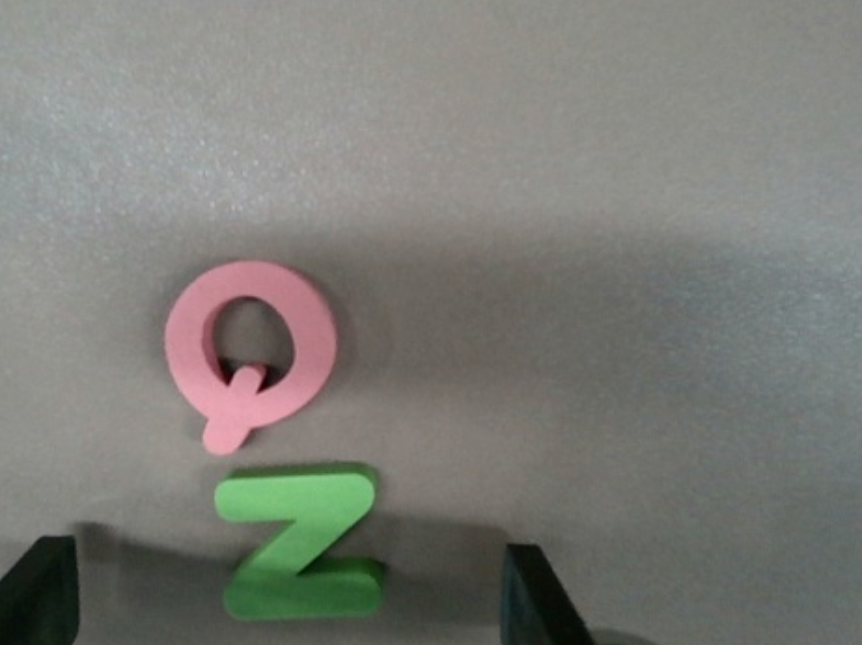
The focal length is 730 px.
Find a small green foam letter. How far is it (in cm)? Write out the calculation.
Location: (286, 580)
Endpoints: (294, 466), (302, 617)
Size in the image = √((302 − 294)² + (617 − 466)²) = 151 px
Physical size ≈ 3.1 cm
Depth = focal length × physical size / size in the image = 730 × 3.1 / 151 = 15.0 cm
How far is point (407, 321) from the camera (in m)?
0.146
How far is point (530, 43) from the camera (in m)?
0.140
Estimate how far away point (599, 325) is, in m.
0.144
